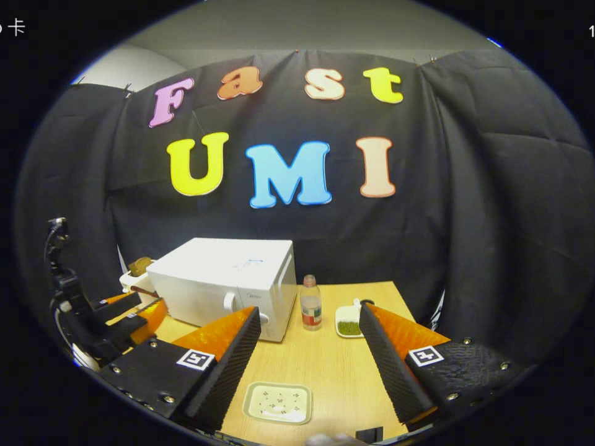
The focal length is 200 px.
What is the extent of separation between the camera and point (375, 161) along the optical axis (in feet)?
2.525

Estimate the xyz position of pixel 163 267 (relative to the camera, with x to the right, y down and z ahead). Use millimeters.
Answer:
(-391, 142, 468)

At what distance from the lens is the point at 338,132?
75.6cm

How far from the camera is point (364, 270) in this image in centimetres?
85.4

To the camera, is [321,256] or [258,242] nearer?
[258,242]

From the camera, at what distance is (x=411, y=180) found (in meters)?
0.767

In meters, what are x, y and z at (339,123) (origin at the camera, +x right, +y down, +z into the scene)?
(0.175, -0.490, 0.747)

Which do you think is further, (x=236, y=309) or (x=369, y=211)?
(x=369, y=211)

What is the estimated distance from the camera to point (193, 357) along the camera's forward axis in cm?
6.2

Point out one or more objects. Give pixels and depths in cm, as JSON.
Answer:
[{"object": "table", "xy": [331, 359], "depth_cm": 39.1}]

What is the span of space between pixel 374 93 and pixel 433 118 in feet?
1.035

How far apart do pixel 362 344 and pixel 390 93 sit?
1.167 m

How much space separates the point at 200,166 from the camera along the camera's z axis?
0.791 meters

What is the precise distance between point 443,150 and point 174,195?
1266 mm

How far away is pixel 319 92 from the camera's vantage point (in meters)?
0.718

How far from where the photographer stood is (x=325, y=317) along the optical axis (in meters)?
0.569

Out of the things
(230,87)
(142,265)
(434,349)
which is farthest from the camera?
(230,87)

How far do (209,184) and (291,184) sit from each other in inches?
14.39
